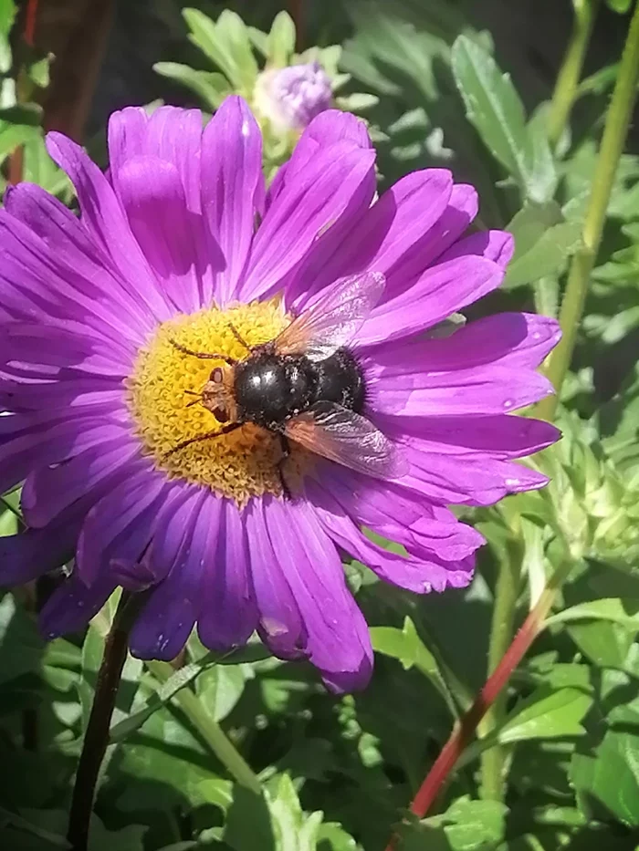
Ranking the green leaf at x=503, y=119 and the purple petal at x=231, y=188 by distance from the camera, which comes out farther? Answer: The green leaf.
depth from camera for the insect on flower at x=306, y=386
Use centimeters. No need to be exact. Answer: 20 centimeters.
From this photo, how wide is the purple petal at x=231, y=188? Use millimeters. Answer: 7 millimeters.
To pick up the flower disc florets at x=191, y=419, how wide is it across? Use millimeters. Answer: 21 millimeters.
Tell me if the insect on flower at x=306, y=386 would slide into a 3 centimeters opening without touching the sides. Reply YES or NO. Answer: YES.
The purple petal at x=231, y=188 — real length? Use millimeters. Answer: 22 millimeters.
